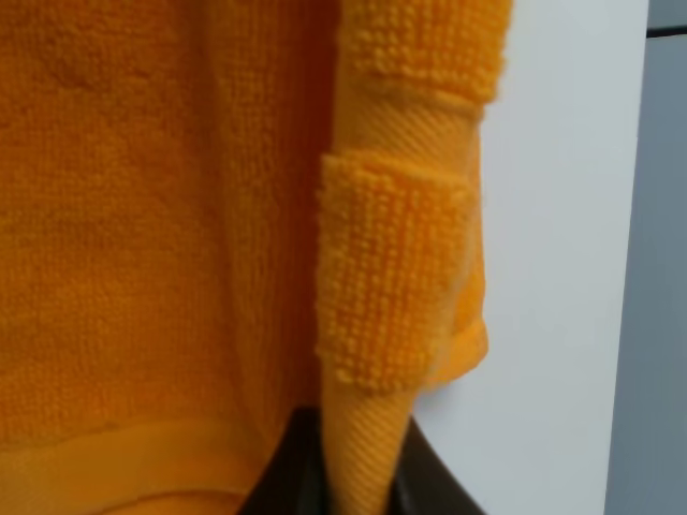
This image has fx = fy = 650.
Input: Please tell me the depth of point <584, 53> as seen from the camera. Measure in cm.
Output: The range from the camera to point <584, 53> is 20.2 cm.
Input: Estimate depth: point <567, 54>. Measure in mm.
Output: Point <567, 54> has a depth from the camera of 199 mm.
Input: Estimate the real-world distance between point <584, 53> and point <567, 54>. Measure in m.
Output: Measured point to point, point <584, 53> and point <567, 54> are 0.007 m apart.
